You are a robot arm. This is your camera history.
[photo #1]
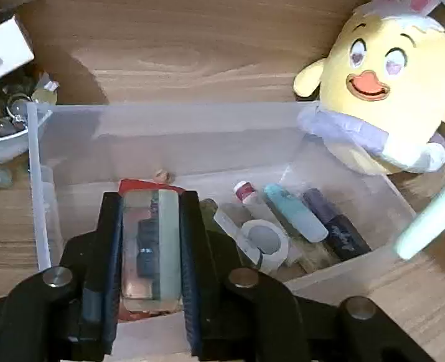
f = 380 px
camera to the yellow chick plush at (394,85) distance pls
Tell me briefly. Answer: About 33.3 cm.
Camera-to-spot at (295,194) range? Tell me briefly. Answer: It's roughly 36.1 cm from the lens.
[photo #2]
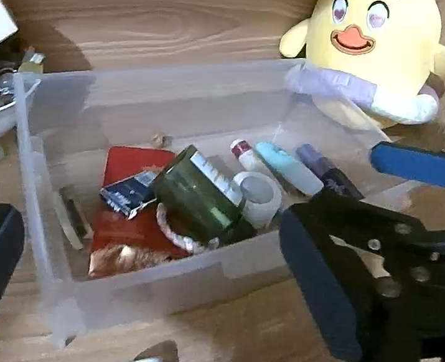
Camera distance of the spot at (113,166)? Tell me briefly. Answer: Around 28.6 cm.
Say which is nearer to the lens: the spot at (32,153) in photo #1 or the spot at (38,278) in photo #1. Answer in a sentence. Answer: The spot at (38,278) in photo #1 is closer to the camera.
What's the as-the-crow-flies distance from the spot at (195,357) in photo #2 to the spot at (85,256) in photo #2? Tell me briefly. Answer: It comes to 9.3 cm.
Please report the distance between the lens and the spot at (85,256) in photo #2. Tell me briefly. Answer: It's roughly 22.8 cm from the lens.
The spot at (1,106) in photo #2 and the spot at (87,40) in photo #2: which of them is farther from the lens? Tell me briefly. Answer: The spot at (87,40) in photo #2 is farther.
